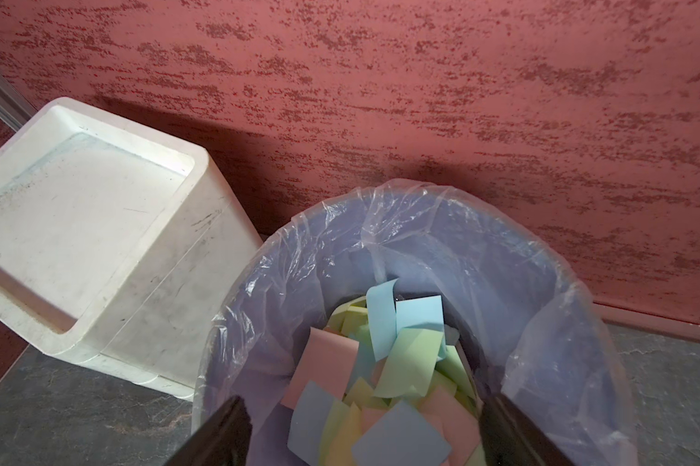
Relative to the gripper in the camera image, which side does the green sticky note at (x=408, y=369) leave unoccupied, right or left?
left
If someone wants the gripper to back off from the green sticky note at (x=408, y=369), which way, right or left, should they move it in the camera's view?
left
